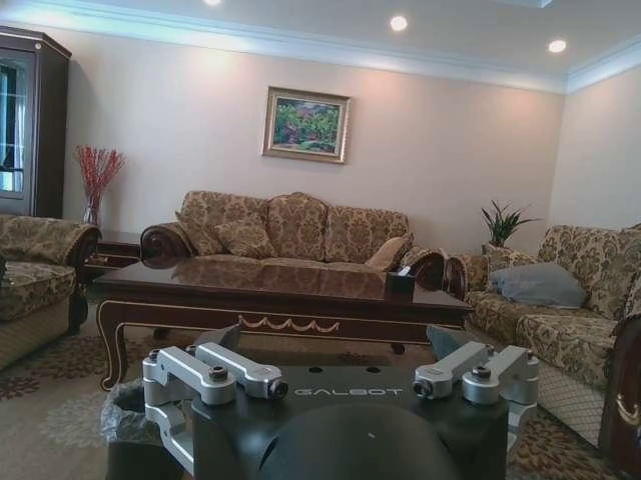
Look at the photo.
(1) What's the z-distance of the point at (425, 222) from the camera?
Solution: 386.8cm.
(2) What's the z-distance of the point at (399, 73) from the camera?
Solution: 373.1cm.
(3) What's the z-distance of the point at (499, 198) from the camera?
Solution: 391.2cm.
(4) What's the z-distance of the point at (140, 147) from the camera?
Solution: 357.4cm.
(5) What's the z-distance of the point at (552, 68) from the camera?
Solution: 379.0cm.
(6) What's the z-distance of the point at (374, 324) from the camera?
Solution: 179.1cm.
